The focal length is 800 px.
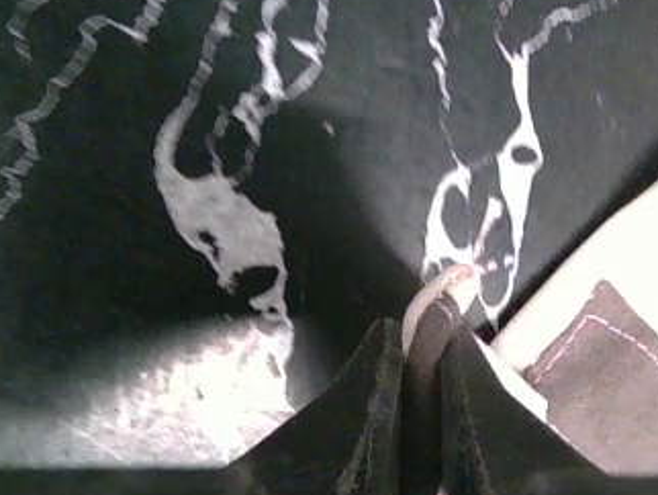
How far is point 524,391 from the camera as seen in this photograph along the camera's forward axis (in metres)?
0.178

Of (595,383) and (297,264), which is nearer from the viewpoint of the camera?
(297,264)

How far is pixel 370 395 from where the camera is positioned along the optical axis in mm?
104

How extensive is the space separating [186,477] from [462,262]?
0.450 feet

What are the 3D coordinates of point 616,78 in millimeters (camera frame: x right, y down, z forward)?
(62, -37, 168)

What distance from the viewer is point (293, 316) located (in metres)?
0.159

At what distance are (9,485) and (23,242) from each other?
108 mm

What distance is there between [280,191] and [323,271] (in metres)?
0.019

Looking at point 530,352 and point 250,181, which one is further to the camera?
point 530,352

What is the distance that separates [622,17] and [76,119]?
11.0cm

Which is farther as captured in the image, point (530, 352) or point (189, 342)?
point (530, 352)

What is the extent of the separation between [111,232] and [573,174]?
96mm

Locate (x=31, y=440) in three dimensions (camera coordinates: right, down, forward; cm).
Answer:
(-5.2, 3.4, 14.8)

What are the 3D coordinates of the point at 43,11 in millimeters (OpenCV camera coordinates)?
(-43, -36, 127)

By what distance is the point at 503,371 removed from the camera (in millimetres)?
176

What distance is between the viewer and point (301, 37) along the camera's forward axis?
0.142m

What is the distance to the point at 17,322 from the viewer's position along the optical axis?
5.55 inches

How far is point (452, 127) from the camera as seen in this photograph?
0.518ft

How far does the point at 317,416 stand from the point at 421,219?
0.237 feet

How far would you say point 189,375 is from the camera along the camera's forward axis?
0.155 meters

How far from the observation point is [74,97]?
0.435ft
